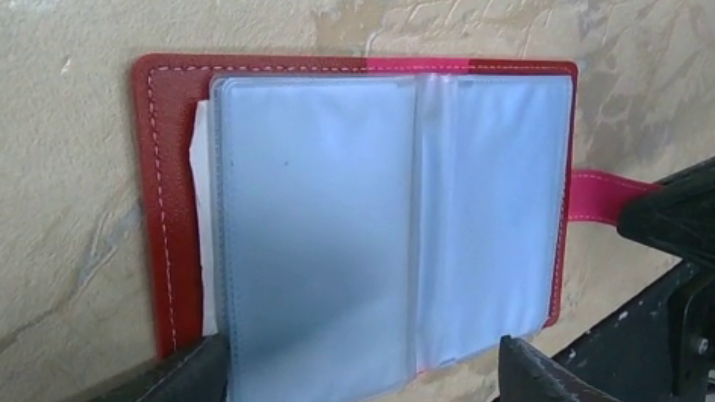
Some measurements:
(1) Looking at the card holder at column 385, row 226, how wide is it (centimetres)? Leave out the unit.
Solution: 9.4
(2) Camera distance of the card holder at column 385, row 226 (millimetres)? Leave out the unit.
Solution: 166
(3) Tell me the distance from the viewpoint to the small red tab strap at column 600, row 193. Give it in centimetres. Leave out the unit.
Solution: 23.1
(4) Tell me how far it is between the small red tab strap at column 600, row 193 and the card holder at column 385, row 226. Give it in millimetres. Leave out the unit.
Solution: 107
